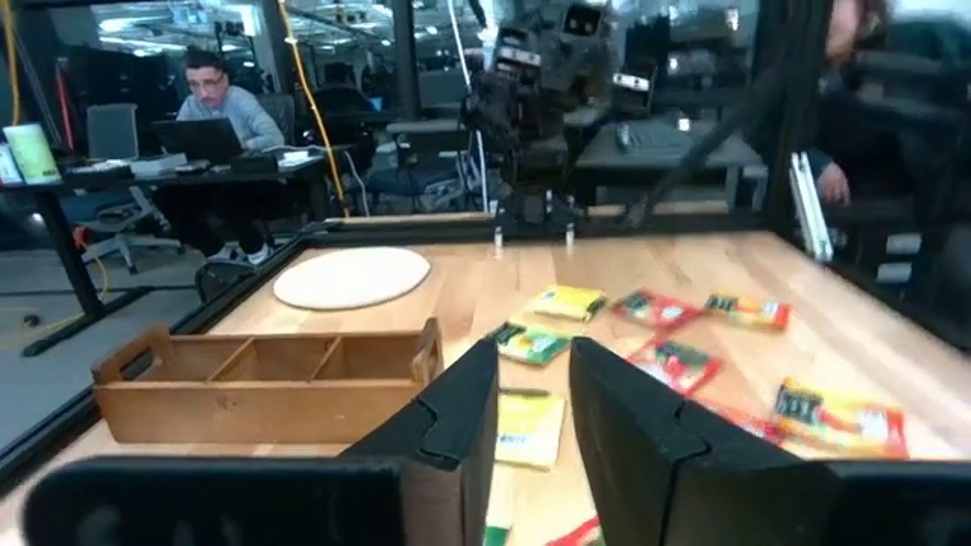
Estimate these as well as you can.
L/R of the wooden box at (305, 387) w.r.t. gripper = left
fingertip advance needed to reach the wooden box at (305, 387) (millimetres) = 196
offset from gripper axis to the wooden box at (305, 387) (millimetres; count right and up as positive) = (-138, -132)
